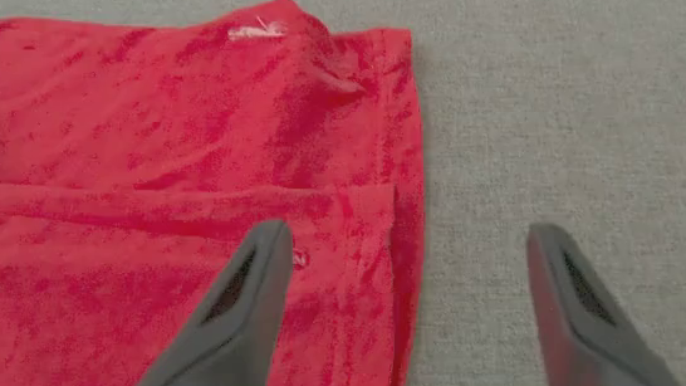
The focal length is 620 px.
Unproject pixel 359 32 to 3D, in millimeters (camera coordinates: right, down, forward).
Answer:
(7, -74, 283)

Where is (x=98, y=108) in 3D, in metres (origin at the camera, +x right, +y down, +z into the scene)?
(-0.099, -0.035, 0.262)

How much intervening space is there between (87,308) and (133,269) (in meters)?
0.02

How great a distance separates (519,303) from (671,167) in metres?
0.08

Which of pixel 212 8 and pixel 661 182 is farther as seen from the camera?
pixel 212 8

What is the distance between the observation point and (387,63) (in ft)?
0.83

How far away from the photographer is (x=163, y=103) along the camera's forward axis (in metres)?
0.26

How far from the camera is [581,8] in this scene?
288mm

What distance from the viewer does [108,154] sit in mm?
246

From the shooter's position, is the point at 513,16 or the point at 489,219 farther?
the point at 513,16

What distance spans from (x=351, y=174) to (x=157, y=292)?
0.07 metres

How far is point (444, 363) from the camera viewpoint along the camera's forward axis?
0.19 meters

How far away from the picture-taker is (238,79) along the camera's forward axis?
0.819ft

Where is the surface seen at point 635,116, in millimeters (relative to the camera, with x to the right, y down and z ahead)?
(117, -31, 239)

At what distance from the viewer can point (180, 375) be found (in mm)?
81

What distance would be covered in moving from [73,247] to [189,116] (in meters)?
0.07

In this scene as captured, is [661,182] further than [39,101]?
No

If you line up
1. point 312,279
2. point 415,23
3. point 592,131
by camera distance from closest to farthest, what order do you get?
point 312,279 < point 592,131 < point 415,23

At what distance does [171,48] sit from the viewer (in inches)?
10.40

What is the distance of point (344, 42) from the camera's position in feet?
0.88

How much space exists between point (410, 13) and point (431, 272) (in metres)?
0.14

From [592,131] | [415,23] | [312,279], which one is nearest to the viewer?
[312,279]

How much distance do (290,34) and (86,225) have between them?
0.336 ft
